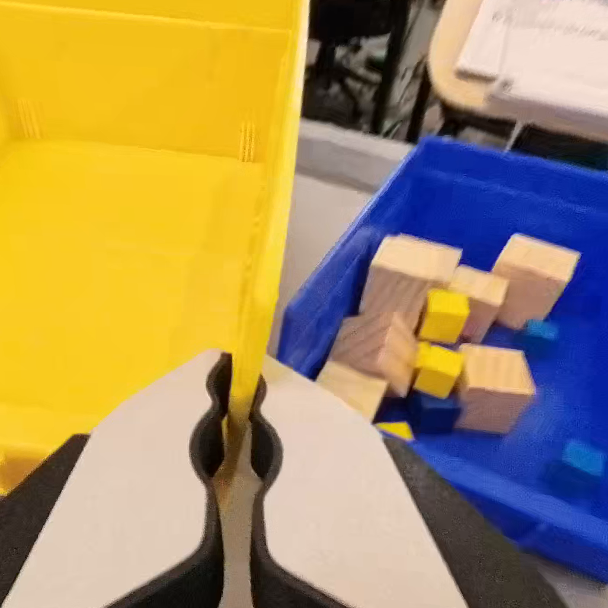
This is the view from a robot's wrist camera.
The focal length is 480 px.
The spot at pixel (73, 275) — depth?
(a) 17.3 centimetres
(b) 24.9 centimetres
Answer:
b
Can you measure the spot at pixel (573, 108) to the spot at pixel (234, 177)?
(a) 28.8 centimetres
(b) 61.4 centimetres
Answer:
a
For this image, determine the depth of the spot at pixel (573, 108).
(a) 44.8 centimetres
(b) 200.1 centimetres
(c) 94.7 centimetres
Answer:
a
